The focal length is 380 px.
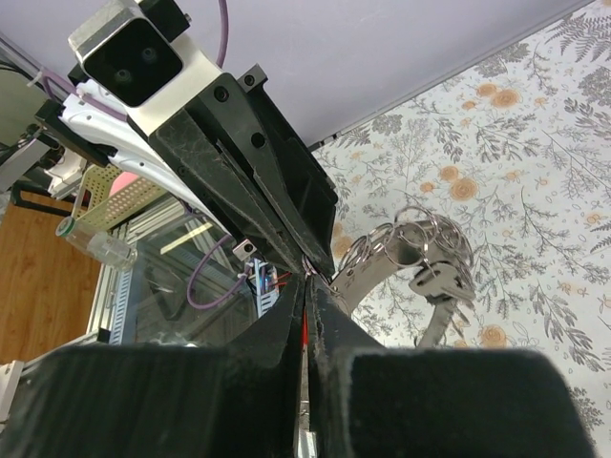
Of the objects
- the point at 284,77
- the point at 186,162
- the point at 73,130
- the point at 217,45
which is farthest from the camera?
the point at 284,77

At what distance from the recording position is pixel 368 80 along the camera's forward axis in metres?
0.735

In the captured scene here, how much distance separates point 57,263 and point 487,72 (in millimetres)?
2136

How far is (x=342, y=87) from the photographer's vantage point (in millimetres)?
738

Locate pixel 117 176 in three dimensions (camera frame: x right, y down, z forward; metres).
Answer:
(-0.580, -0.174, 1.128)

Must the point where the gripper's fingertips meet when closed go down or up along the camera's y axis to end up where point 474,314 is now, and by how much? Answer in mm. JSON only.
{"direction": "down", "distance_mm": 81}

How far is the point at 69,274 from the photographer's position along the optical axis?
6.477 feet

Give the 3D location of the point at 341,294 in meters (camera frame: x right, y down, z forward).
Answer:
(0.014, 0.027, 0.166)

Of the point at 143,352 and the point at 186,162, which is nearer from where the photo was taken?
the point at 143,352

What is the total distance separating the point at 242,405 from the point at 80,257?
2408 millimetres

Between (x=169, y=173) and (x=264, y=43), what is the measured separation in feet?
1.065

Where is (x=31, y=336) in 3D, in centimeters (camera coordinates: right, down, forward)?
(-126.4, 46.9, 168.1)

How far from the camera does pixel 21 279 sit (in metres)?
1.765

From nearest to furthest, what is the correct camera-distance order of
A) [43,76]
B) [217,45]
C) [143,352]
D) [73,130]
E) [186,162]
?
1. [143,352]
2. [186,162]
3. [73,130]
4. [43,76]
5. [217,45]

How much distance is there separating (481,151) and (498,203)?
0.102 meters

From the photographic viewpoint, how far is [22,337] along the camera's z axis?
1654 mm

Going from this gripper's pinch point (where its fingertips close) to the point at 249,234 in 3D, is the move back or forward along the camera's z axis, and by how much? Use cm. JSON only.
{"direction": "forward", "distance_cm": 7.7}

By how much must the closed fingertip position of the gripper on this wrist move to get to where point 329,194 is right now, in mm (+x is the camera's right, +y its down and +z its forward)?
(14, -43, 85)

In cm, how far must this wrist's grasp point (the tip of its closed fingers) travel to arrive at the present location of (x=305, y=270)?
1.7

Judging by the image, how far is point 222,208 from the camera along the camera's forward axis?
0.728 feet

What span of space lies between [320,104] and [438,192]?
32.8 cm

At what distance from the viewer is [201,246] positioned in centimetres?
79.1

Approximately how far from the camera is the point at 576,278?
16.70 inches

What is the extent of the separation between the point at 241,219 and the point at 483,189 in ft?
1.421

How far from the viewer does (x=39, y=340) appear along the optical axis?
5.581ft

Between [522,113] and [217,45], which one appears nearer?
[522,113]

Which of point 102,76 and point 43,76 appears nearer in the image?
point 102,76
